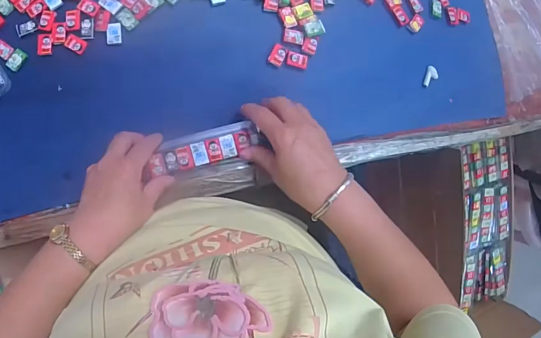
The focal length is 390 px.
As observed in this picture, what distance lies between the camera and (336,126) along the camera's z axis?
502 millimetres

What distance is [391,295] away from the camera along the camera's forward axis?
0.375 meters

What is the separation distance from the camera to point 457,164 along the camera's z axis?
0.539 meters

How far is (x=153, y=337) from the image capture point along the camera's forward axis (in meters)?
0.216

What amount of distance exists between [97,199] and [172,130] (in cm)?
13.3

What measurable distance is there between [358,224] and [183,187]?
20.1 cm

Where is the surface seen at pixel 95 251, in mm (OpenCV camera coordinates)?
(-162, 76, 335)

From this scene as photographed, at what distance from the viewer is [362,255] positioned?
0.381 meters

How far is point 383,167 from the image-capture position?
74.7 centimetres

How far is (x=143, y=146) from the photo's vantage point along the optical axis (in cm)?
41.1

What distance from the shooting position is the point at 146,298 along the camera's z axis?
23.9cm

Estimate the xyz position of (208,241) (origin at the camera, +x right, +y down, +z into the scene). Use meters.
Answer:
(-0.053, 0.062, 0.333)

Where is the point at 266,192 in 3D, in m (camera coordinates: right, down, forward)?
(-0.005, 0.028, 0.479)

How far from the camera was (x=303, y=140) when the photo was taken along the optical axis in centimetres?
40.5
